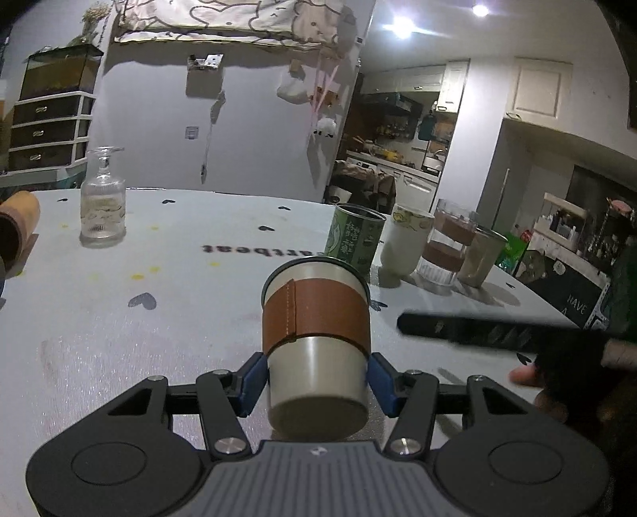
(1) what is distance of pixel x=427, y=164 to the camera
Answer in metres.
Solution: 2.144 m
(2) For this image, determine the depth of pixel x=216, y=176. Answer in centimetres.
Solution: 115.5 cm
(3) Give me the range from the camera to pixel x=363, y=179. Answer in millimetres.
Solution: 1471 mm
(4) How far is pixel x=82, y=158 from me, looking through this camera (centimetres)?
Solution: 82.0 cm
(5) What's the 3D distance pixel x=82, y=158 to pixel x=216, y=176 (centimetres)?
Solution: 60.9 cm
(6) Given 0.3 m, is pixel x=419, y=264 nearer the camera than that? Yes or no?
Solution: No
